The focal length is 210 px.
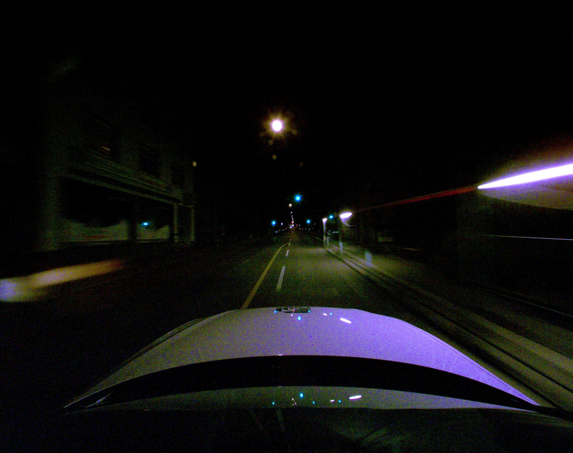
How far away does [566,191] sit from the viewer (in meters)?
16.2

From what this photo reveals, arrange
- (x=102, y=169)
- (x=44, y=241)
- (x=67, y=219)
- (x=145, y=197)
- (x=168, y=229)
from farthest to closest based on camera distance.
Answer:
(x=168, y=229) > (x=145, y=197) > (x=102, y=169) > (x=67, y=219) > (x=44, y=241)

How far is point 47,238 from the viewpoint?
23.2 feet

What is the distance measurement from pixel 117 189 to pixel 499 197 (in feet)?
81.9

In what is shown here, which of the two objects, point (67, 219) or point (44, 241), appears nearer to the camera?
point (44, 241)

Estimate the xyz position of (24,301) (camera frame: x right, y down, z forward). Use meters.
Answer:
(-6.12, 1.73, 4.93)

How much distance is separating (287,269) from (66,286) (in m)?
6.59

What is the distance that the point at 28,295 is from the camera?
542cm

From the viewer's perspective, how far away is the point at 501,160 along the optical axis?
70.3 ft

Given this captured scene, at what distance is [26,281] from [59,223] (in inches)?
77.2

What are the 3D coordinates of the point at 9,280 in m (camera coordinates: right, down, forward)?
(-9.00, 1.75, 6.87)

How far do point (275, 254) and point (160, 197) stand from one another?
25.9 feet

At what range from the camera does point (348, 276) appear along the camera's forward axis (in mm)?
6570

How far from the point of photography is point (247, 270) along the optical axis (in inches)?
308

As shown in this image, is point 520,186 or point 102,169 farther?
point 520,186

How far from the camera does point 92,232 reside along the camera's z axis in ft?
28.8

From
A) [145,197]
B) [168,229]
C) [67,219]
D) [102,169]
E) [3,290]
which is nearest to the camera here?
[3,290]

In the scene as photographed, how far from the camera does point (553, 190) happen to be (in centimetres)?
1623

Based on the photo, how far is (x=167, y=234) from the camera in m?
14.0

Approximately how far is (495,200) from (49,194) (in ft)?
83.5

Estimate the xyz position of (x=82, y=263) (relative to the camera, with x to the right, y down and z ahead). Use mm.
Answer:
(-7944, 1451, 8183)

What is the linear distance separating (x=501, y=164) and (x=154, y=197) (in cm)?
3156
